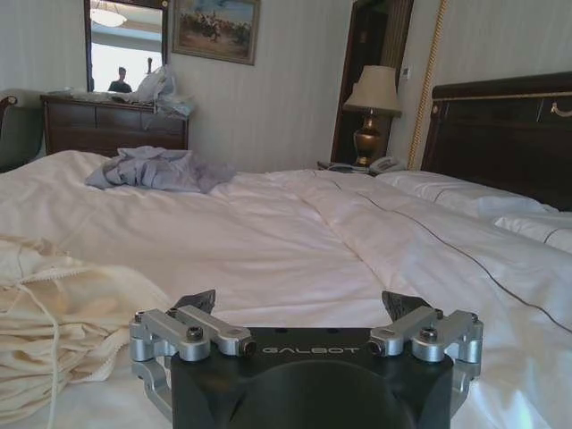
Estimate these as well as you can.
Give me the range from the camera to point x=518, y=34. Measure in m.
roughly 1.672 m

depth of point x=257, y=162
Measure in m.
roughly 3.801 m

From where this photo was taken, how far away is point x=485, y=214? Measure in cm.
roughly 135.5 cm

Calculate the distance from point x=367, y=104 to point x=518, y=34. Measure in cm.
roughly 94.9 cm

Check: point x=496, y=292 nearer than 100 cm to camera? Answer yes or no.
yes

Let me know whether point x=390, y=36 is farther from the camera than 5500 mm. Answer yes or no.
no

